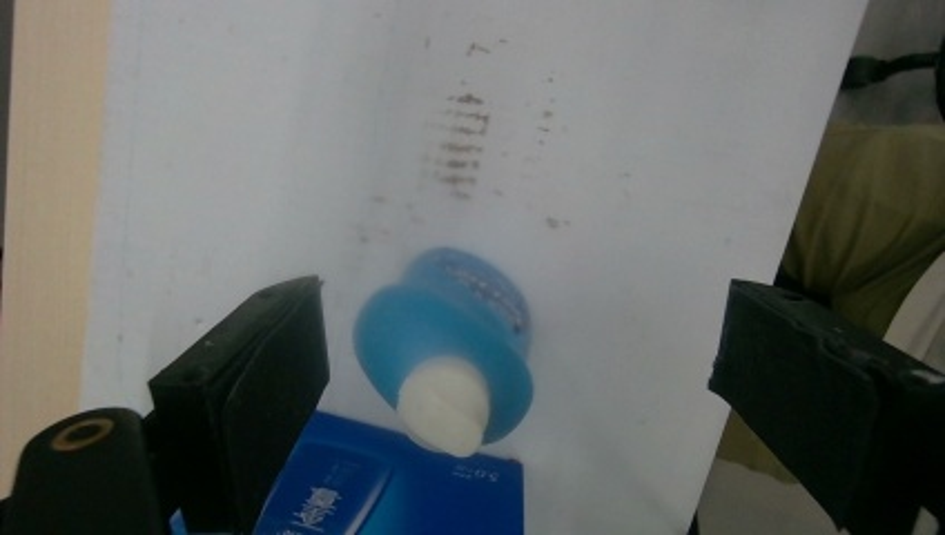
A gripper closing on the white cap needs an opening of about 1.3 inches.
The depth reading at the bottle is 7.8 inches.
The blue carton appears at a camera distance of 12.1 inches.
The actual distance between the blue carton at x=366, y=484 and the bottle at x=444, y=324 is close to 6.6 inches.
